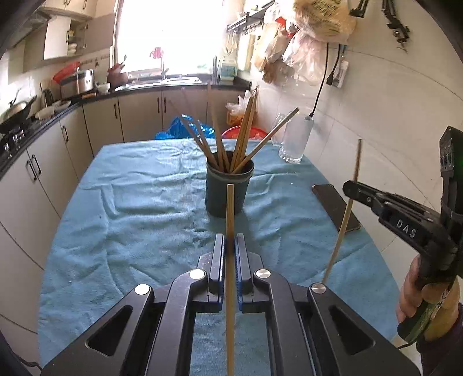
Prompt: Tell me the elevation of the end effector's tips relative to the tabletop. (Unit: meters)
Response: The drop is 0.145m.

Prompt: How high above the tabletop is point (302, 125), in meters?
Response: It's 0.127m up.

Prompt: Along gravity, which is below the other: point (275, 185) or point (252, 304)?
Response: Point (275, 185) is lower.

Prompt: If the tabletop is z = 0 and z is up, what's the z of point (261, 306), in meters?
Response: Its height is 0.175m.

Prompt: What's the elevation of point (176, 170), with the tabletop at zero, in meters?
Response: It's 0.000m up.

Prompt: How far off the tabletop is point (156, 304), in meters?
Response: It's 0.174m up.

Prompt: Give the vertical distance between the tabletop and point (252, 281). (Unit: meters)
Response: Its height is 0.174m.

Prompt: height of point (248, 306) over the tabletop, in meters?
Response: It's 0.175m up.

